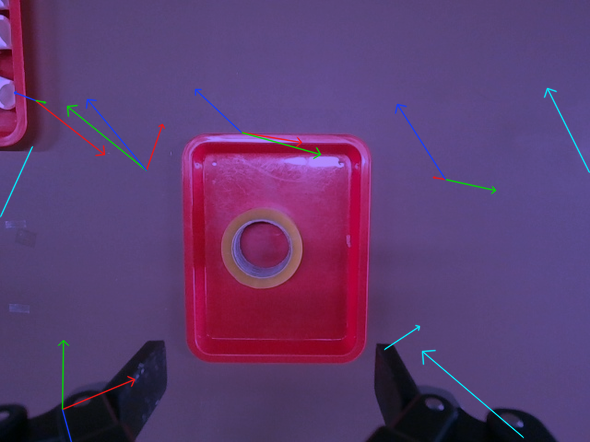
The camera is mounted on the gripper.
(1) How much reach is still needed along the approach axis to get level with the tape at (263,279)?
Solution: ~0.327 meters
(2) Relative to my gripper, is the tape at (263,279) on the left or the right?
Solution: left
